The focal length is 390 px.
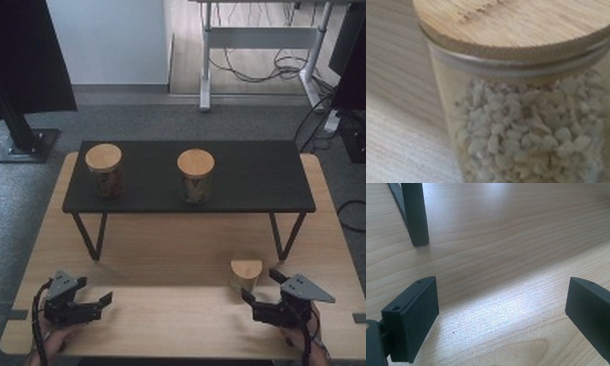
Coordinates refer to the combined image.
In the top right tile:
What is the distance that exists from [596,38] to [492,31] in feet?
0.08

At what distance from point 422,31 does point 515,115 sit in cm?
3.5

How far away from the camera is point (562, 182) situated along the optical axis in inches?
5.30

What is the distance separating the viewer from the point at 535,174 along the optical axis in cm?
13.0

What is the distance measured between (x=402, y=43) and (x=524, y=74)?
154 mm

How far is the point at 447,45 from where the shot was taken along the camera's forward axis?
0.10m

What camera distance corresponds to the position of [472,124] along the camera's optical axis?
4.79 inches

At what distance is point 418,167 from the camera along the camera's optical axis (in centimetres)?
17.0

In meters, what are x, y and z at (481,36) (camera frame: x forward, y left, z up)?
(0.096, 0.002, 0.014)

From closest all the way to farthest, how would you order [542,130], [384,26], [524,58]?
[524,58], [542,130], [384,26]

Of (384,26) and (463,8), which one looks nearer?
(463,8)

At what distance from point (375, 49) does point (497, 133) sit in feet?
0.47

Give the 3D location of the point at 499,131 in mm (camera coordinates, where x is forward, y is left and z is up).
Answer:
(118, -3, -12)

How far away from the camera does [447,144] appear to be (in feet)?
0.58

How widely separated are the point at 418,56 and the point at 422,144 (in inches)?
2.59

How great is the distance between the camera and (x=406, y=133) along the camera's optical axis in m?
0.18

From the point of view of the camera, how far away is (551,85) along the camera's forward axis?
0.10 meters

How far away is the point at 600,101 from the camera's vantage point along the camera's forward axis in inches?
4.54

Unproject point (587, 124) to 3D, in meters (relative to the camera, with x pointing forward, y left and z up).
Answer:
(0.118, -0.030, -0.010)

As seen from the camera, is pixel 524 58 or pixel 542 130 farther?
pixel 542 130

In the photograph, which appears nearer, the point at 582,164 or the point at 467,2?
the point at 467,2

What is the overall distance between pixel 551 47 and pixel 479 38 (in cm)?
1.8

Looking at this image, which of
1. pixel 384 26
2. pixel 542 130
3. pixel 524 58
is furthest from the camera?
pixel 384 26
